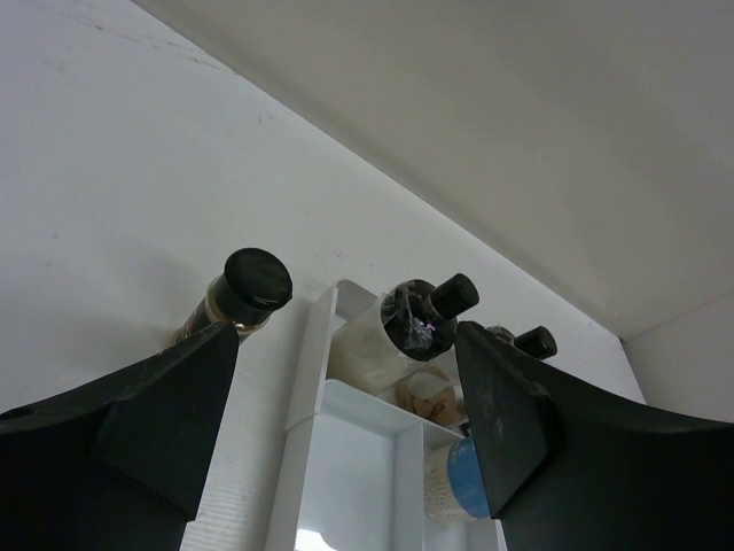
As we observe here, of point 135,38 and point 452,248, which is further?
point 452,248

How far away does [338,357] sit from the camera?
347mm

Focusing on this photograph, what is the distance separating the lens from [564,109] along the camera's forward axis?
0.587m

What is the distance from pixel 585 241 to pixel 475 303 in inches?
21.52

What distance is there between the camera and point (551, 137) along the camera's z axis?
0.617 meters

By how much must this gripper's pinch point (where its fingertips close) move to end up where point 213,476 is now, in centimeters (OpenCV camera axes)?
(-8.6, 10.5, 12.9)

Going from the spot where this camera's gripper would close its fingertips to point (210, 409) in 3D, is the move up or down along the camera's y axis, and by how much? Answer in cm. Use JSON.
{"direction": "down", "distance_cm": 1.9}

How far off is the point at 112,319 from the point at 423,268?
0.372 m

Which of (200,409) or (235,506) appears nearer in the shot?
(200,409)

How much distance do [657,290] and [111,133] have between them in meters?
0.896

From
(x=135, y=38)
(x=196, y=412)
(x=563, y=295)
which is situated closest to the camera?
(x=196, y=412)

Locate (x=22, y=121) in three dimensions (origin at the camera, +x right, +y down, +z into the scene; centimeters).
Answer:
(-25.2, -12.1, 33.1)

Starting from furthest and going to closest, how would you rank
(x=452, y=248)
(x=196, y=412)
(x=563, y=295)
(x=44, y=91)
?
(x=563, y=295) → (x=452, y=248) → (x=44, y=91) → (x=196, y=412)

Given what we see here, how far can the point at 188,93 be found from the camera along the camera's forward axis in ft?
1.545

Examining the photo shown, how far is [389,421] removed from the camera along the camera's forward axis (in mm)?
364

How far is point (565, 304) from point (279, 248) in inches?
23.43

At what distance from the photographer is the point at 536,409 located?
0.079 metres

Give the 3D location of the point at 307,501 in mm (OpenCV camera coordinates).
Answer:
(-35, 149, 304)

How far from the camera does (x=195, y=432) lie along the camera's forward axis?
11.5 cm

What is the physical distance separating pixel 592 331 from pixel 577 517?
851 millimetres

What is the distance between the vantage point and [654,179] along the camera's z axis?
652mm

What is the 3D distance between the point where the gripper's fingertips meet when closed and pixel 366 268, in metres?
0.346

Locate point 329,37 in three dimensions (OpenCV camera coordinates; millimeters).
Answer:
(-35, -301, 546)

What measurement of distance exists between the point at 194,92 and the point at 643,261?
2.472 feet

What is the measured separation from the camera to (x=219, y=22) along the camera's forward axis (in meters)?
0.543

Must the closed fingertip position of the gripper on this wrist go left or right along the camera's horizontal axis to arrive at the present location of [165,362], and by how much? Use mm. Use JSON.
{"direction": "left", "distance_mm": 41}

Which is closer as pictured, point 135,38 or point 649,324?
point 135,38
